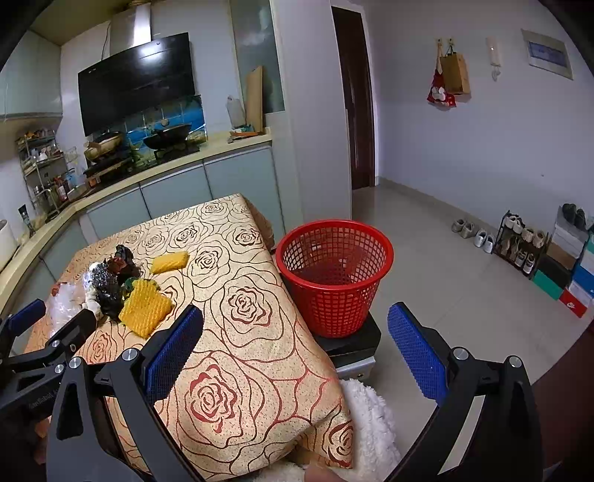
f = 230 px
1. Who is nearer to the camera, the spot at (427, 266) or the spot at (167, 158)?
the spot at (167, 158)
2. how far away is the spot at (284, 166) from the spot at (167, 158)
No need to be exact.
660 millimetres
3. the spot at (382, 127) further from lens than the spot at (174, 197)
yes
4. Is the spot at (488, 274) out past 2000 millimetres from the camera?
no
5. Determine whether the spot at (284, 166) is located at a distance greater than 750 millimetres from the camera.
yes
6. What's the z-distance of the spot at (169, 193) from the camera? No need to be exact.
1045 millimetres
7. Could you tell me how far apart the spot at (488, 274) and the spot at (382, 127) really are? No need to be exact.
1763 millimetres
